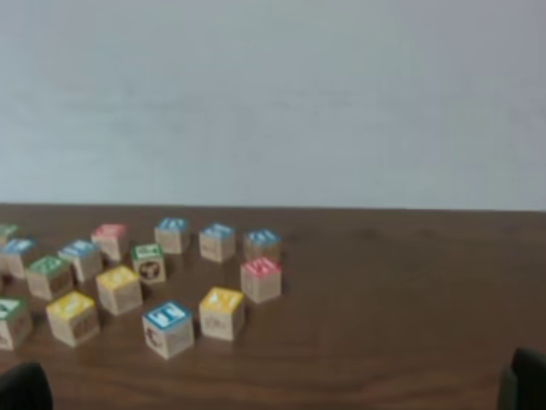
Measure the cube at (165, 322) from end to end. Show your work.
True span ~ 4.1 cm
Endpoints: (158, 307), (180, 352)
Span in pixels = sqrt((180 - 158)**2 + (352 - 307)**2) = 50 px
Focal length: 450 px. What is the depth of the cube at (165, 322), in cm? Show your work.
Depth = focal length * true span / span in pixels = 450 * 4.1 / 50 = 36.9 cm
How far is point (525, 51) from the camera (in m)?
0.544
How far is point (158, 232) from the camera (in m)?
0.509
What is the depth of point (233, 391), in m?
0.334
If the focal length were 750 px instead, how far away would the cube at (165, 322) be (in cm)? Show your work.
Depth = focal length * true span / span in pixels = 750 * 4.1 / 50 = 61.5 cm
